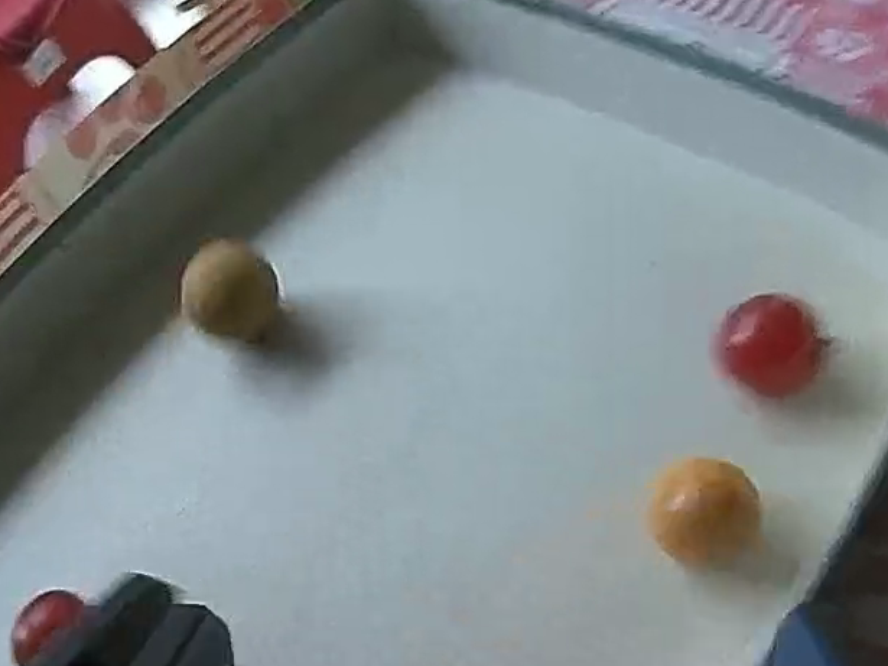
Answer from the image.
Splitting the image with a vertical line between the small yellow-orange fruit located at [705, 512] and the brown-green round fruit located at [231, 292], is the brown-green round fruit located at [231, 292] in the left or right part?
[A] left
[B] right
=> A
Suppose the brown-green round fruit located at [231, 292] gets towed away from the small yellow-orange fruit located at [705, 512]. Which side of the brown-green round fruit located at [231, 292] is at the front, right or left?
[A] right
[B] left
=> B
Using top-left origin pixel coordinates, which of the brown-green round fruit located at [231, 292] or the small yellow-orange fruit located at [705, 512] has the maximum vertical coordinate?
[A] the small yellow-orange fruit
[B] the brown-green round fruit
=> A
